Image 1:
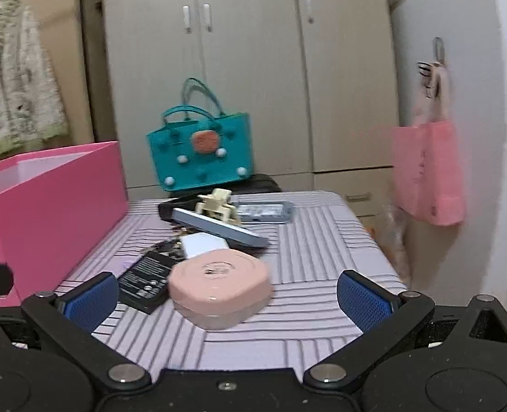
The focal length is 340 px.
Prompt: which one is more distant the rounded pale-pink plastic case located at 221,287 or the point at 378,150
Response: the point at 378,150

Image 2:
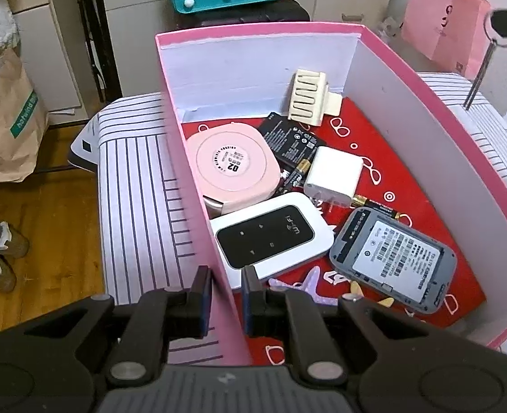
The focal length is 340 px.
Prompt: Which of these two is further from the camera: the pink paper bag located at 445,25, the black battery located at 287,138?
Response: the pink paper bag

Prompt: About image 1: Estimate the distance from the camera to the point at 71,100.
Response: roughly 1228 millimeters

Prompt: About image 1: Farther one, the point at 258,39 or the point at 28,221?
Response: the point at 258,39

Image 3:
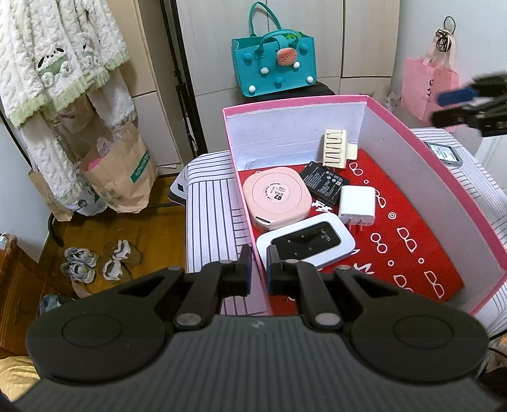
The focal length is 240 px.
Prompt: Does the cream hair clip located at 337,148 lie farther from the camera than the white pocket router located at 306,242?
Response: yes

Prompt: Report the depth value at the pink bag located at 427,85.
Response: roughly 744 millimeters

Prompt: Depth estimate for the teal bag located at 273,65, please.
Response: roughly 751 millimeters

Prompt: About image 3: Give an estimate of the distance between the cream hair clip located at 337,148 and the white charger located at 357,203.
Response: roughly 84 millimeters

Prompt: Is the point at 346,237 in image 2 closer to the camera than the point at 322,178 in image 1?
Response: yes

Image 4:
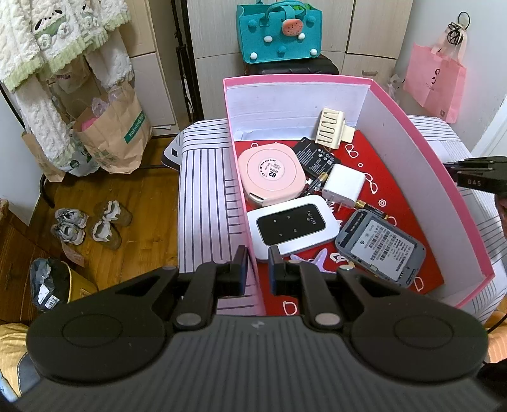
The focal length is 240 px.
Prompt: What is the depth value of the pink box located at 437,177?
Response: roughly 194 millimeters

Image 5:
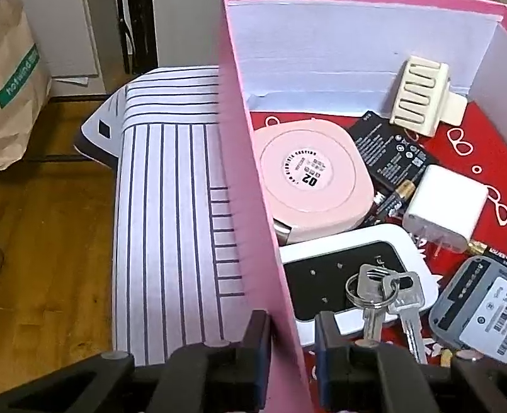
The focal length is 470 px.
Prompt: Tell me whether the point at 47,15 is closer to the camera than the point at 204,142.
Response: no

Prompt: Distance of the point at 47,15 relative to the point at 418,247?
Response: roughly 1154 millimeters

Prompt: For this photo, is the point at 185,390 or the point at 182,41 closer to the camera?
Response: the point at 185,390

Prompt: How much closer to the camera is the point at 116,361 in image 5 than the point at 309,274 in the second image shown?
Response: 154 millimeters

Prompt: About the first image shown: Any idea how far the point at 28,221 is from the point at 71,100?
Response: roughly 1210 millimeters

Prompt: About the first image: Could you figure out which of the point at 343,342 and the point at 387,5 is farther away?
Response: the point at 387,5

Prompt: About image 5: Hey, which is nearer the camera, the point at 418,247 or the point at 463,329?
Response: the point at 463,329

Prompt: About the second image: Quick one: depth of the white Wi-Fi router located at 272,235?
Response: roughly 251 millimeters

